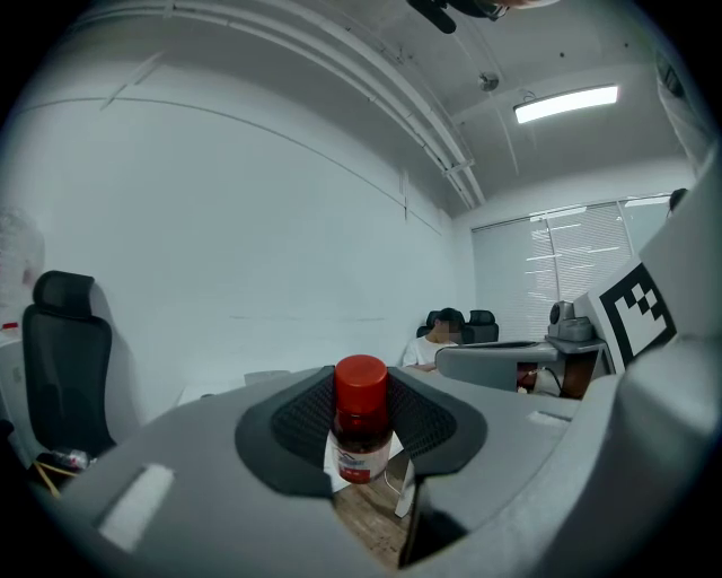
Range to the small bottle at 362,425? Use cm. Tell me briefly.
In this image, the depth of the small bottle at 362,425 is roughly 9.5 centimetres.

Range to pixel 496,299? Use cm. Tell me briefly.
In this image, the depth of pixel 496,299 is roughly 201.6 centimetres.

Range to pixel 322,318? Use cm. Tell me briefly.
In this image, the depth of pixel 322,318 is roughly 94.4 centimetres.

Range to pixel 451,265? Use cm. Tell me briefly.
In this image, the depth of pixel 451,265 is roughly 236.1 centimetres.

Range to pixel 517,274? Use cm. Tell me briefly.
In this image, the depth of pixel 517,274 is roughly 182.4 centimetres.

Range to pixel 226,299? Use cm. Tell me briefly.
In this image, the depth of pixel 226,299 is roughly 63.0 centimetres.

